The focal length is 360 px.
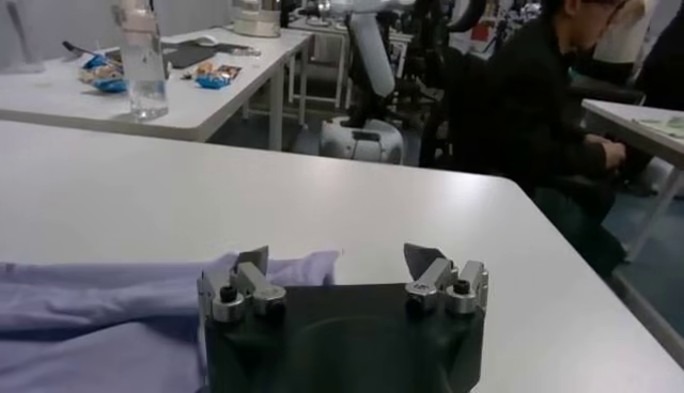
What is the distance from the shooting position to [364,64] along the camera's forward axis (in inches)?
84.97

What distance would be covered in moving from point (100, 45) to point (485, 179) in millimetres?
2576

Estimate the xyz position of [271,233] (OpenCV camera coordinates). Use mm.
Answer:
(-87, 38, 415)

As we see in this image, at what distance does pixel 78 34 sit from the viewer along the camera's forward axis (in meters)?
2.038

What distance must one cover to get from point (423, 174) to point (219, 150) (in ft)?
1.143

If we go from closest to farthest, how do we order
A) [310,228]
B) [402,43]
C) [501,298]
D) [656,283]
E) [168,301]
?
[168,301]
[501,298]
[310,228]
[656,283]
[402,43]

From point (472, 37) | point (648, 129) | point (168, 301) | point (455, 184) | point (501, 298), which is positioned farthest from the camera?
point (472, 37)

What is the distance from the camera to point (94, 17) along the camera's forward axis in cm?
214.3

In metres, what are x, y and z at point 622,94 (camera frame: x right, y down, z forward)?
(1.431, -0.548, 1.816)

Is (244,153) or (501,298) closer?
(501,298)

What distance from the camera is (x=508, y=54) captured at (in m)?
1.008

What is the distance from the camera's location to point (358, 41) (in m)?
2.075

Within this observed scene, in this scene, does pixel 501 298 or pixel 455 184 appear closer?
pixel 501 298

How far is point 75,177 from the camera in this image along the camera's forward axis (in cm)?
47.2

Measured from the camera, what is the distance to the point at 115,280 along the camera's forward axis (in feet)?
1.063

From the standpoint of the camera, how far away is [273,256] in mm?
379

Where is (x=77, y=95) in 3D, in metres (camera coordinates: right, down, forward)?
(-0.589, -0.230, 0.771)

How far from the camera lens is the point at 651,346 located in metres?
0.329

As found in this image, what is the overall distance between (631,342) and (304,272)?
31.6 centimetres

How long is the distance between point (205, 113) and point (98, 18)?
6.927 ft

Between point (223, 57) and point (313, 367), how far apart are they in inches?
58.11

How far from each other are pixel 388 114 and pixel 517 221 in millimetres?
3325

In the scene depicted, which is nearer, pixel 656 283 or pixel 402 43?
pixel 656 283
